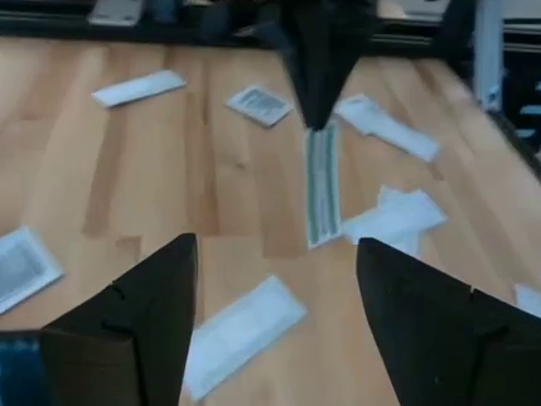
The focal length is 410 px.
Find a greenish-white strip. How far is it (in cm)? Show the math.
Position in the image: (320, 185)
Endpoints: (321, 130), (323, 242)
Size in the image = sqrt((323 - 321)^2 + (242 - 130)^2) = 112 px
Actual size ≈ 8.4 cm
Depth = focal length * actual size / size in the image = 410 * 8.4 / 112 = 30.8 cm
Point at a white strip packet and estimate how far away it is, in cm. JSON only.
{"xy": [242, 323], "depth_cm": 25.6}
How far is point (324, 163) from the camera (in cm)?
28.6
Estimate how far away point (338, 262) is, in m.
0.296
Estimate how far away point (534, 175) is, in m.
0.388
